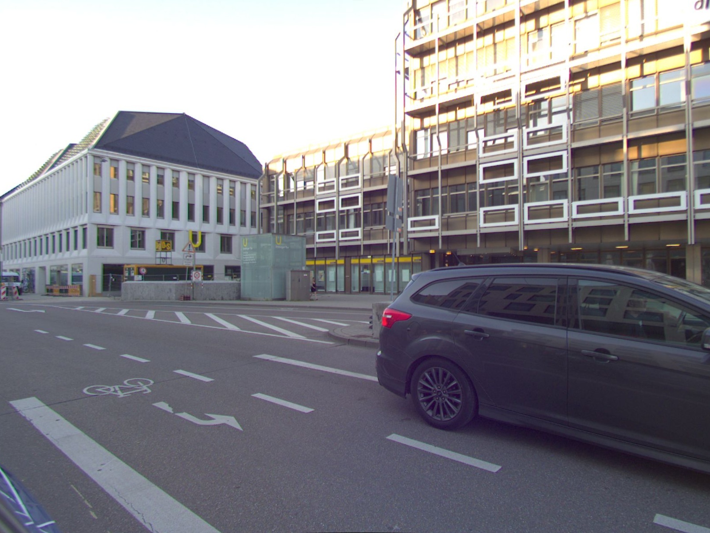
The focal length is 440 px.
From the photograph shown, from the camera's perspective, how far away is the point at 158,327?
12070mm

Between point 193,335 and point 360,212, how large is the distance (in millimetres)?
25140

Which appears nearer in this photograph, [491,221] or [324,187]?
[491,221]

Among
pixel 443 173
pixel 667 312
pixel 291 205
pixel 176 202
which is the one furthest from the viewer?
pixel 176 202

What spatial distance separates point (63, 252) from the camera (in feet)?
150

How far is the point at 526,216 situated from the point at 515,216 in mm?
1450

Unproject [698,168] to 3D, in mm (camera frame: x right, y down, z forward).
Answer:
(17727, -4926, 22613)

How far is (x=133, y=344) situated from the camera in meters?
9.08

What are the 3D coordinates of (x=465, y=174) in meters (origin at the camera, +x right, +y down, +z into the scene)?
(6.90, -5.56, 27.49)

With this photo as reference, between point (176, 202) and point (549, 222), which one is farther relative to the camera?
point (176, 202)

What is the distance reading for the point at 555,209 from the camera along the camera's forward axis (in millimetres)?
24083

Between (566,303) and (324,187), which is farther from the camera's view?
(324,187)

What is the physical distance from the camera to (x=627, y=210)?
21109 mm

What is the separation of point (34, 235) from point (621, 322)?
6479cm

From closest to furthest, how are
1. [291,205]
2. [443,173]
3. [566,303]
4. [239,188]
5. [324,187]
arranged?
[566,303] → [443,173] → [291,205] → [324,187] → [239,188]

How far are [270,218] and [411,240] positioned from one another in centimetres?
1764

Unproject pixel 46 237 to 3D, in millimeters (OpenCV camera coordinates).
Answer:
(-35218, -3242, 51010)

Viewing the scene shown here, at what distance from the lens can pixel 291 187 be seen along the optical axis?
41.6 meters

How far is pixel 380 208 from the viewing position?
36979 mm

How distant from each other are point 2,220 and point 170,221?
39.6m

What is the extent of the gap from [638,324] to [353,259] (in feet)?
110

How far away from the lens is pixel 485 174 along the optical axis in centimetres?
2661

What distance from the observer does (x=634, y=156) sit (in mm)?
21820
